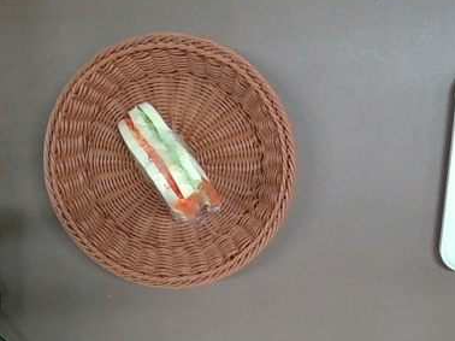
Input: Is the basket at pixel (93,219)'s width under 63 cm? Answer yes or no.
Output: yes
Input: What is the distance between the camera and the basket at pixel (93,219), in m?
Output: 0.582 m or so.
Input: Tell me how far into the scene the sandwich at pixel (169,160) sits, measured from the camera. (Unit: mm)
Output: The sandwich at pixel (169,160) sits about 495 mm away.
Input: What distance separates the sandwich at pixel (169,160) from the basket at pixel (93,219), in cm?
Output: It's about 15.1 cm.
